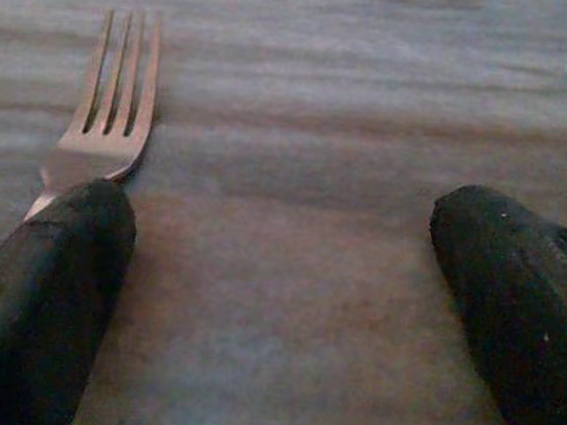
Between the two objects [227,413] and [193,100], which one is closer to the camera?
[227,413]

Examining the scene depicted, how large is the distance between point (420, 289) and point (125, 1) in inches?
5.43

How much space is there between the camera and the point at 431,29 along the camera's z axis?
0.15 metres

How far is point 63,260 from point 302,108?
7.7 centimetres

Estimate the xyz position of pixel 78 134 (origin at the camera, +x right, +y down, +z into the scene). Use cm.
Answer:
(-5.2, -2.0, 11.9)

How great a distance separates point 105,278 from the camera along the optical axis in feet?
0.28

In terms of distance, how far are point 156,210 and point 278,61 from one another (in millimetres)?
62

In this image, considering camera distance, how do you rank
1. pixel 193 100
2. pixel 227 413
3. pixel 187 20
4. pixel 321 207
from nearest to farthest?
1. pixel 227 413
2. pixel 321 207
3. pixel 193 100
4. pixel 187 20

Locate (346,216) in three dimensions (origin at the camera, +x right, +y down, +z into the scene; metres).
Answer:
(0.013, 0.001, 0.106)

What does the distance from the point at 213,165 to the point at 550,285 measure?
72 mm

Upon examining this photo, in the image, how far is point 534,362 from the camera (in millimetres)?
71

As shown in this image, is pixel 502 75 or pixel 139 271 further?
pixel 502 75

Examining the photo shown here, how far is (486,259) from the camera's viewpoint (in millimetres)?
83

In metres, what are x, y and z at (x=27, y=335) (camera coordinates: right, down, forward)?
(-0.032, 0.015, 0.060)

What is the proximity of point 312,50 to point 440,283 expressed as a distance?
8.1 cm

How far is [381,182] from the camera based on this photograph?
112 millimetres

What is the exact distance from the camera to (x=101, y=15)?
0.515 feet

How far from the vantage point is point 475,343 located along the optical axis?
0.09m

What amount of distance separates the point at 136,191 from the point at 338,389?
0.06 meters

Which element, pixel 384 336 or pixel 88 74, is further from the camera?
pixel 88 74

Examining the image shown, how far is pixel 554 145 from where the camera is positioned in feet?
0.39

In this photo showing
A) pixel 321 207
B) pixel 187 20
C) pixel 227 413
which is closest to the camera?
pixel 227 413

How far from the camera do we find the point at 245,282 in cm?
9.6
